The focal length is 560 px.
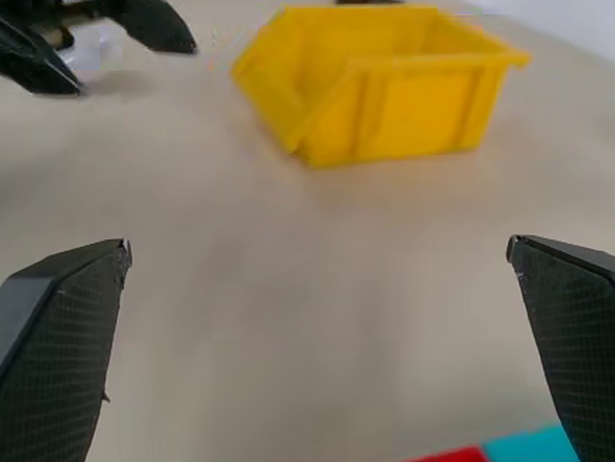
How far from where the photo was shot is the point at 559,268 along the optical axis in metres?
0.087

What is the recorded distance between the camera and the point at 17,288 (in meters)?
0.072

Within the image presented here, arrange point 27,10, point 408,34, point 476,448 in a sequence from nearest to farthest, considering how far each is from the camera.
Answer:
point 476,448, point 27,10, point 408,34

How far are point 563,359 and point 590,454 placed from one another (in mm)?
14

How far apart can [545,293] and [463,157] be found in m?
0.355

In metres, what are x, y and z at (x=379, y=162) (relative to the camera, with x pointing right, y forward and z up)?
(0.052, 0.406, 0.050)

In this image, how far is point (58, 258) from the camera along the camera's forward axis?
3.28 inches

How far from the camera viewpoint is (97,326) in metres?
0.085

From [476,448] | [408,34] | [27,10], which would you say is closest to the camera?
[476,448]

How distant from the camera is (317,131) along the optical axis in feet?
1.165

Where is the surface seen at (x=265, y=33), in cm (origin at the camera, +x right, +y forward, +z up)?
(-3.2, 41.6, 15.0)

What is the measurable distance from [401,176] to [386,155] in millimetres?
19

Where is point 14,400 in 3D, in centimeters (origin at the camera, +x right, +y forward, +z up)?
(-3.2, 6.0, -1.9)

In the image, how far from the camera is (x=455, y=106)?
39.6 cm

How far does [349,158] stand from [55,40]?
7.84 inches

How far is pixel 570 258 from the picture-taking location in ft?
0.278

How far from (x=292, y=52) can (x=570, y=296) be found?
0.385 meters

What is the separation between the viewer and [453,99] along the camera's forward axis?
391 millimetres

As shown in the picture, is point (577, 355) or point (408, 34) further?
point (408, 34)

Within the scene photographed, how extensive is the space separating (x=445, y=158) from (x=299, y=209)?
143 mm

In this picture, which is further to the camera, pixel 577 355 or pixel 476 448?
pixel 476 448

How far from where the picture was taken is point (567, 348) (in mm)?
84
